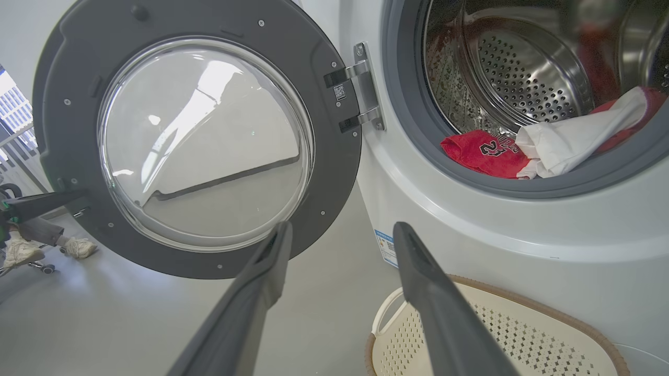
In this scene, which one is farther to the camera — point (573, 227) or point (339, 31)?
point (339, 31)

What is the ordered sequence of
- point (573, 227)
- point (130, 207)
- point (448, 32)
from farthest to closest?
point (448, 32) > point (130, 207) > point (573, 227)

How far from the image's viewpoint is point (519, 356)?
0.38 metres

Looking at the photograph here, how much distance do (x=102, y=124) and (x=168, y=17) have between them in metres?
0.15

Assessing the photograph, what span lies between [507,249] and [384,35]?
1.086ft

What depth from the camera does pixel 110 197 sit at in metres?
0.34

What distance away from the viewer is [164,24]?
0.937 feet

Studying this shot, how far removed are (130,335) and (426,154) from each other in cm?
88.4

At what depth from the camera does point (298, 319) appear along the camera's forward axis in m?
0.61

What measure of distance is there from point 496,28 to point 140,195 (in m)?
0.68

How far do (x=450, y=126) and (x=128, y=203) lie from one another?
1.602 feet

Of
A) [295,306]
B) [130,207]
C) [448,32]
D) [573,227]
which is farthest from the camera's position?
[295,306]

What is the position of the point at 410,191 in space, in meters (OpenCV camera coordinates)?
(0.133, 0.004, 0.443)

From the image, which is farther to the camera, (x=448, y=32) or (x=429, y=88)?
(x=448, y=32)

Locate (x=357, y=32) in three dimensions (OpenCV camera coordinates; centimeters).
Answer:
(3.4, -23.0, 36.5)

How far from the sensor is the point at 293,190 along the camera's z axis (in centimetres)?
39.7

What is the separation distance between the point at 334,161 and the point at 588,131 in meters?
0.32

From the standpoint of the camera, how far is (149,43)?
290mm

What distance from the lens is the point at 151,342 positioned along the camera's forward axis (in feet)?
2.10

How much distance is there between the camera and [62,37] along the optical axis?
267 mm

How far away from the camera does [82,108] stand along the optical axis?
0.30 m

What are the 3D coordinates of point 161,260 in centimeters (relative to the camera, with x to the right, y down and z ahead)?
(-26.4, 10.8, 38.4)

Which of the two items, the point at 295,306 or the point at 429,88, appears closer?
the point at 429,88
